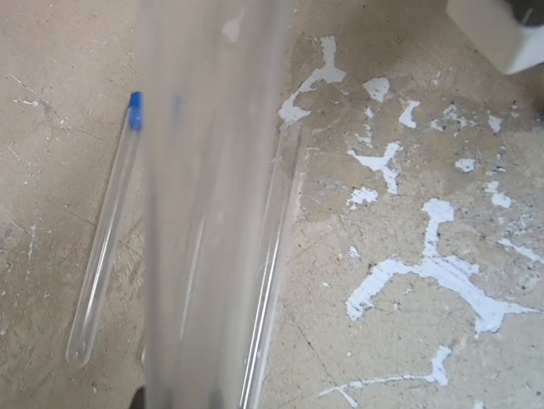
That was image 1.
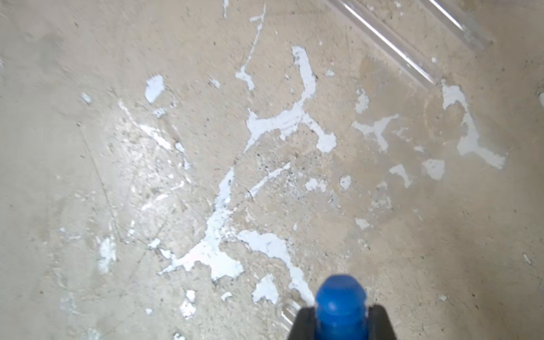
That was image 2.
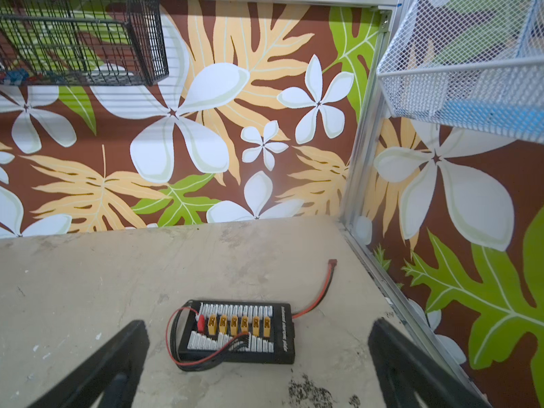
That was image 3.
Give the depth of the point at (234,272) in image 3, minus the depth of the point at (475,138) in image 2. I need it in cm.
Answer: 18.5 cm
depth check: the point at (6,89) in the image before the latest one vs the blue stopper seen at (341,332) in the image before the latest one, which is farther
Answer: the point at (6,89) in the image before the latest one
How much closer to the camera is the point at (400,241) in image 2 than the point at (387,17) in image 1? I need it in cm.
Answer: 5.8 cm
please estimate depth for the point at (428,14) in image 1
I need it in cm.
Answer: around 26.0 cm
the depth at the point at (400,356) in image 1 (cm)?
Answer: around 20.2 cm
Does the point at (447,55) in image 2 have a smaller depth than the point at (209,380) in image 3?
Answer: yes
